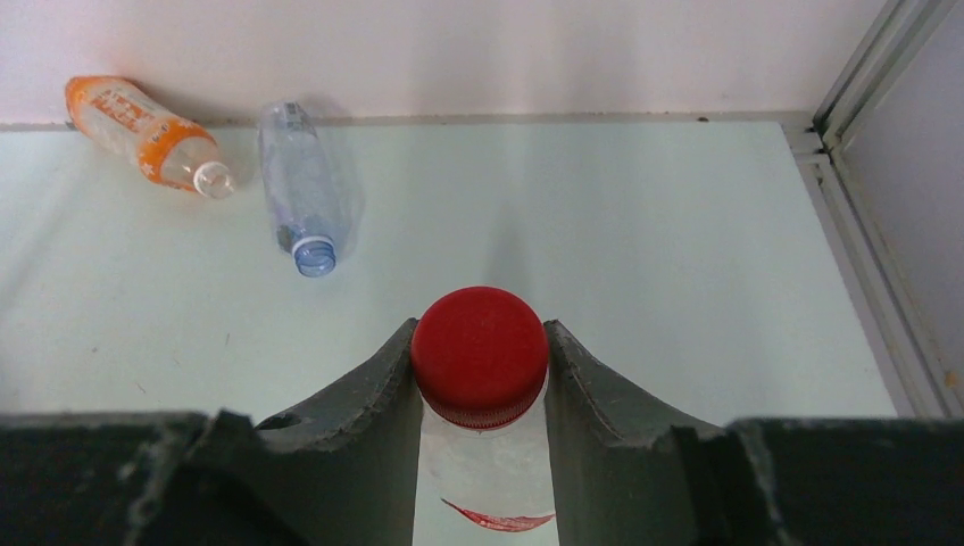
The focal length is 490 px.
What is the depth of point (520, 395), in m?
0.103
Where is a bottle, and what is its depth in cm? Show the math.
Pixel: (125, 122)
Edge pixels: (133, 164), (166, 110)
Size in pixels = √((166 − 133)² + (164 − 110)²) = 63 px
True size ≈ 5.5 cm
Distance from the camera = focal length × true size / size in pixels = 490 × 5.5 / 63 = 42.8 cm
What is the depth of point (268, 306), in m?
0.385
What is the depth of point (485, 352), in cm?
10.7
